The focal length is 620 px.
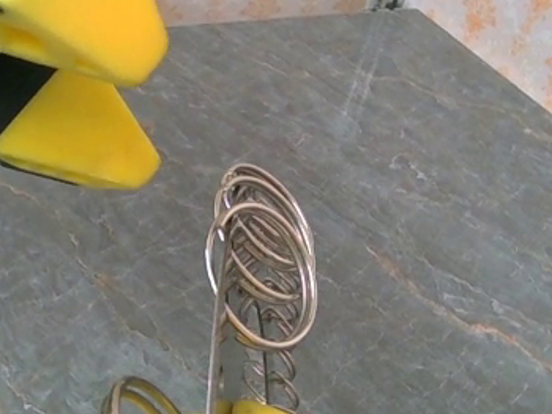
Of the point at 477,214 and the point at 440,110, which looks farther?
the point at 440,110

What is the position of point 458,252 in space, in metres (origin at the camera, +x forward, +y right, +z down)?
(0.495, 0.141, 0.036)

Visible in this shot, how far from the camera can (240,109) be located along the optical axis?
0.586 m

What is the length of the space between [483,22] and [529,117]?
15.7cm

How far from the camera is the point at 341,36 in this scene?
2.422ft

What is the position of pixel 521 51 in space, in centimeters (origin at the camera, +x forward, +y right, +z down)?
(72.6, 27.8, -17.8)

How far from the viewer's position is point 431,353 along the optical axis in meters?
0.417

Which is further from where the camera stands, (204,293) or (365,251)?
(365,251)

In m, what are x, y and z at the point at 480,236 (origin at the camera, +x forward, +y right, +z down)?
(0.515, 0.164, 0.024)

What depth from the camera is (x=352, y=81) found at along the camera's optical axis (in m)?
0.665

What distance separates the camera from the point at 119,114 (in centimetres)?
23.5

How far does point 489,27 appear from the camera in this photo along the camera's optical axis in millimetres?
760

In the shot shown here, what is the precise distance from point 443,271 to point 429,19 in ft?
1.497

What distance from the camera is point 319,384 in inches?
15.02

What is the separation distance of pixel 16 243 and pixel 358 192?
276 mm

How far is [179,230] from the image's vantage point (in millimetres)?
454

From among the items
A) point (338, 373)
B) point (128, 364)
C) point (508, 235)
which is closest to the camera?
point (128, 364)

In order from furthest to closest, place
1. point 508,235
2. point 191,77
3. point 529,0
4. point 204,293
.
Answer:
point 529,0 → point 191,77 → point 508,235 → point 204,293

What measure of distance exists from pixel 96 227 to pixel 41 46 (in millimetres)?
327

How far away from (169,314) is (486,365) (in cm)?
21.1

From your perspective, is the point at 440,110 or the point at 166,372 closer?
the point at 166,372

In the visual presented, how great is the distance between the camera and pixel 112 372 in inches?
14.11

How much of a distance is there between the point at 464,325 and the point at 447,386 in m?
0.057
